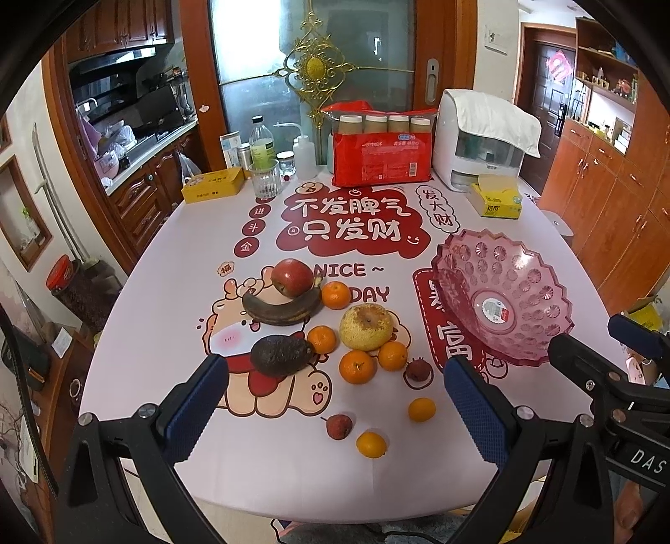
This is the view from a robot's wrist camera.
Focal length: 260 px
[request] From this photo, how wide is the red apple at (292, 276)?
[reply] From the image, the width of the red apple at (292, 276) is estimated at 0.061 metres.
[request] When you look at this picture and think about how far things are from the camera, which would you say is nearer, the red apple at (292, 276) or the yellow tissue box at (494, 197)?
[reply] Between the red apple at (292, 276) and the yellow tissue box at (494, 197), the one more in the foreground is the red apple.
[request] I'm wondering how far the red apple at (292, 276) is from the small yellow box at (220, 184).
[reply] The actual distance between the small yellow box at (220, 184) and the red apple at (292, 276) is close to 0.458 metres.
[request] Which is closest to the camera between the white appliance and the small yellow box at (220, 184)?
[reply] Between the white appliance and the small yellow box at (220, 184), the one more in the foreground is the white appliance.
